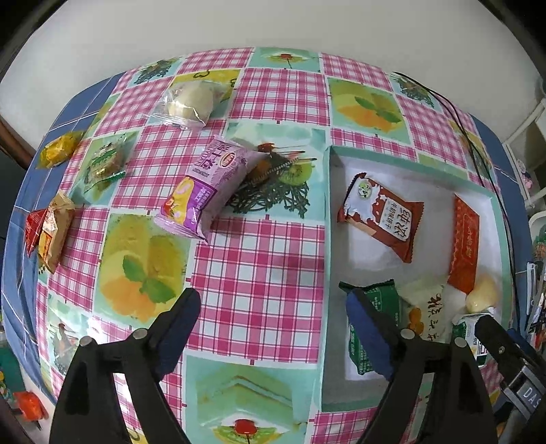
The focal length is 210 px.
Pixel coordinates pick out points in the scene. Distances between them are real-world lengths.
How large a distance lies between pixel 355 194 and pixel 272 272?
9.8 centimetres

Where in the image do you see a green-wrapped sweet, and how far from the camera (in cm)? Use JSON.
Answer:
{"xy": [104, 164], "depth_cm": 18.7}

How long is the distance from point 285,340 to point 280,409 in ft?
0.232

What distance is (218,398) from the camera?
0.461 feet

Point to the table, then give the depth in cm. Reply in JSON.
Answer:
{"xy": [259, 246], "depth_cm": 18.4}

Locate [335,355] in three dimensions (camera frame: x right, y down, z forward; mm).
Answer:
(55, 104, 154)

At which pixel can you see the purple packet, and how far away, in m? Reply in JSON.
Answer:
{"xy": [208, 191], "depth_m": 0.156}

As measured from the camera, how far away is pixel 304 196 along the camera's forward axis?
19.7cm

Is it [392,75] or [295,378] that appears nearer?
[295,378]

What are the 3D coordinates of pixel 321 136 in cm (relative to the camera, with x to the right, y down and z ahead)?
(5.7, -11.3, 21.8)

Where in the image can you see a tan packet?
(56,232)

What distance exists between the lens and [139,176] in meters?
0.205

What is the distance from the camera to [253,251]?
0.182m

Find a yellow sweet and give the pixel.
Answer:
(60, 150)

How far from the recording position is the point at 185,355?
6.01 inches

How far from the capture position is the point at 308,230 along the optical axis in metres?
0.188

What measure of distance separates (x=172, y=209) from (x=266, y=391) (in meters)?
0.177

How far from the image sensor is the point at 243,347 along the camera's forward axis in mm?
158

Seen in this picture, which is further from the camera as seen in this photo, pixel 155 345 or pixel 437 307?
pixel 437 307

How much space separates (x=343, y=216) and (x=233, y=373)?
16.5 cm

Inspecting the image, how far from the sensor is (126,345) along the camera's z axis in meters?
0.054

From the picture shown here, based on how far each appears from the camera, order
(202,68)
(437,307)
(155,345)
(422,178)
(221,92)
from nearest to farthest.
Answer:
(155,345) < (437,307) < (422,178) < (221,92) < (202,68)
